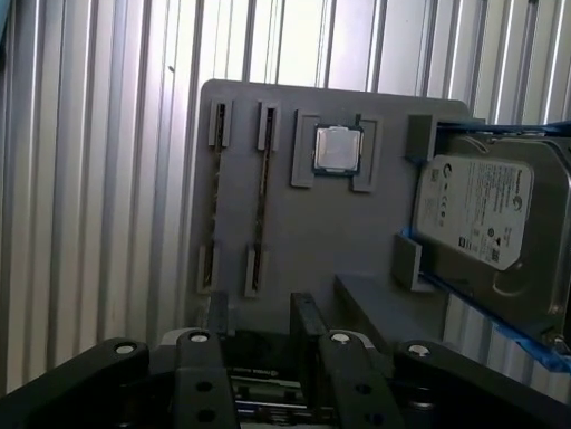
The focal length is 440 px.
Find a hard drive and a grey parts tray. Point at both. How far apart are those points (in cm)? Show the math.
Hard drive: at (497, 207), depth ≈ 24.3 cm
Grey parts tray: at (329, 225), depth ≈ 34.4 cm
Gap in the image plane ≈ 7.4 cm
Depth gap = 34.4 − 24.3 = 10.1 cm
Distance = √(gap in the image plane² + depth gap²) = √(7.4² + 10.1²) = 12.5 cm
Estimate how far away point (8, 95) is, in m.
0.338
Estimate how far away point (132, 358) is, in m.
0.101
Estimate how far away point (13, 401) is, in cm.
8.3
